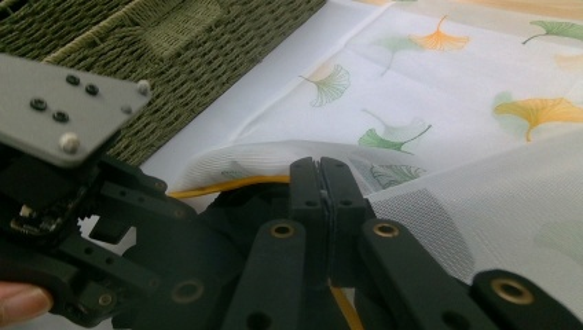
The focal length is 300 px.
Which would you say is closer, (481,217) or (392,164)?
(481,217)

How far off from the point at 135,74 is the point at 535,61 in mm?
354

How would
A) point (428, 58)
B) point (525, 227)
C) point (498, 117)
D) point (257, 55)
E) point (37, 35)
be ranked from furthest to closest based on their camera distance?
point (37, 35) > point (257, 55) > point (428, 58) > point (498, 117) > point (525, 227)

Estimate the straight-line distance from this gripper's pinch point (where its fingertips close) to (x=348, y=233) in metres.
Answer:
0.034

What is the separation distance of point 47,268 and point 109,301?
29 mm

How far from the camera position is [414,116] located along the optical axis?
10.01 inches

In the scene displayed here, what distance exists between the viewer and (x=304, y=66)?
330 mm

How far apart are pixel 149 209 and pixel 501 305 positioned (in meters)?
0.165

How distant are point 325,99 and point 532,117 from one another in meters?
0.167

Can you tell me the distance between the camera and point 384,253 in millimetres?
62

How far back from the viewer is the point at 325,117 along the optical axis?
28.0 centimetres

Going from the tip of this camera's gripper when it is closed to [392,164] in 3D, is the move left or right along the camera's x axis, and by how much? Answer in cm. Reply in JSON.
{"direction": "right", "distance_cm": 7.1}

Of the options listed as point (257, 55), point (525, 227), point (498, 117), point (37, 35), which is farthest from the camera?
point (37, 35)

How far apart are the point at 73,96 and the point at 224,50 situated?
0.233 meters

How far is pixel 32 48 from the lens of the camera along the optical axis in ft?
1.338

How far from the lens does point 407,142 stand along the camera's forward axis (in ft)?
0.794

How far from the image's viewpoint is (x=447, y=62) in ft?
0.914

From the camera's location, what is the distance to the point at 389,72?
0.290 m

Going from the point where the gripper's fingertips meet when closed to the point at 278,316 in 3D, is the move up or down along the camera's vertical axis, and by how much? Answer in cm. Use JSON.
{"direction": "down", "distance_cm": 1.8}

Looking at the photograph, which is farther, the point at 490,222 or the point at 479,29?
the point at 479,29

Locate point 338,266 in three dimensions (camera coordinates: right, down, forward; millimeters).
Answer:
(13, 28, 82)

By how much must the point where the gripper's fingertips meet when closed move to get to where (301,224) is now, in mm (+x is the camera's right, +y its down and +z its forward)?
(-6, 8, -40)

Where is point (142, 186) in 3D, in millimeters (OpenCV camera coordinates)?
(-89, 13, 179)

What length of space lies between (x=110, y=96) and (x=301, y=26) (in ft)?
1.009

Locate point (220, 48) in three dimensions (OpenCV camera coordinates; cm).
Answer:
(-7.5, -12.5, 32.0)

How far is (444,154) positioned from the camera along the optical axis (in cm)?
22.7
